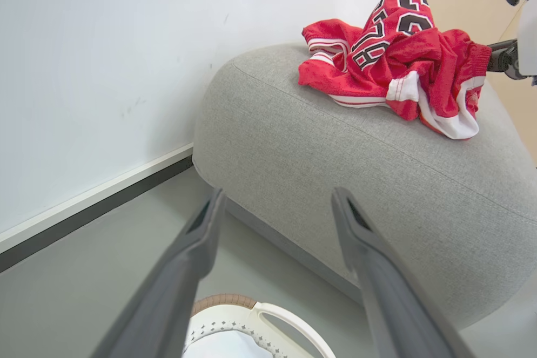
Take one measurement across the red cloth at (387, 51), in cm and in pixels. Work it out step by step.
Actual size ≈ 28.2 cm
Endpoints: (306, 27), (483, 80)
Apparent size = √((483 − 306)² + (80 − 27)²) = 185 px
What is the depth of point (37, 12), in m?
0.28
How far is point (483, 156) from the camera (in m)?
0.34
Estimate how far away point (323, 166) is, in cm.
36.9
